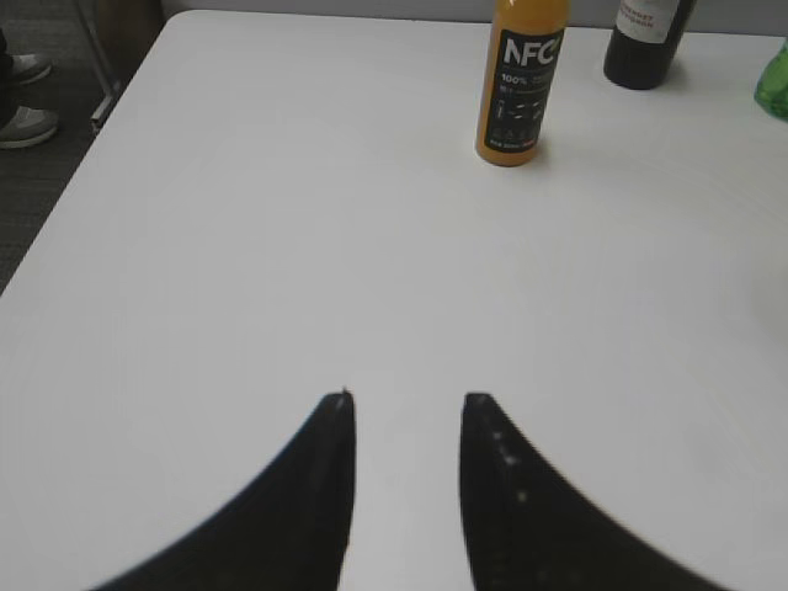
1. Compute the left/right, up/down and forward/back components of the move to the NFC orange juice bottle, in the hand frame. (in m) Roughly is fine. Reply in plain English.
Approximately 0.09 meters right, 0.08 meters up and 0.36 meters forward.
